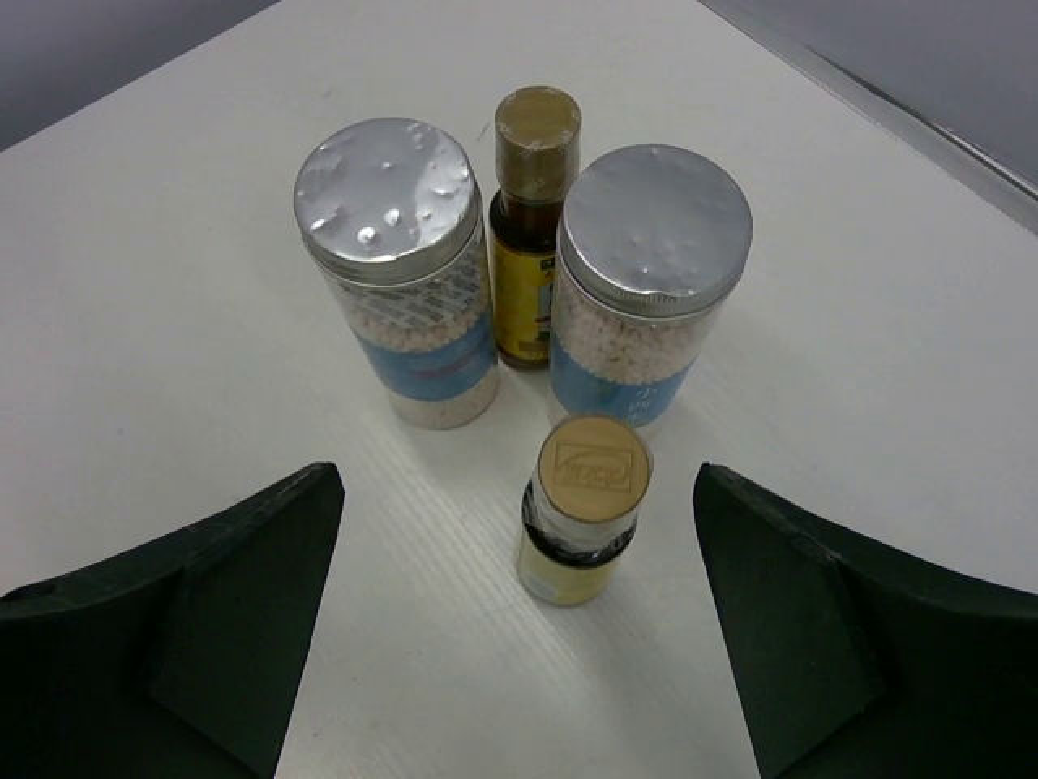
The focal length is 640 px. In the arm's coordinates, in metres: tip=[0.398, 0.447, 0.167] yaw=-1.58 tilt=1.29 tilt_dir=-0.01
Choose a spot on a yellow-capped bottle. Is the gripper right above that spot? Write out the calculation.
Yellow-capped bottle: pixel (539, 117)
Going straight down, the gripper lands at: (516, 536)
Error right in the picture: about 0.007 m
Error up in the picture: about 0.118 m
Picture right, in the arm's axes = (cos(yaw), sin(yaw)) = (cos(-1.58), sin(-1.58)) = (-0.009, -1.000)
Picture up, in the arm's axes = (-sin(yaw), cos(yaw)) = (1.000, -0.009)
Move = error right * picture right + error up * picture up = 0.007 * (-0.009, -1.000) + 0.118 * (1.000, -0.009) = (0.118, -0.008) m
Goal = tip + move = (0.398, 0.447) + (0.118, -0.008) = (0.516, 0.439) m
Distance to move = sqrt(0.118^2 + (-0.008)^2) = 0.118 m
Lined up (within 0.02 m)? 0.118 >= 0.02, so no
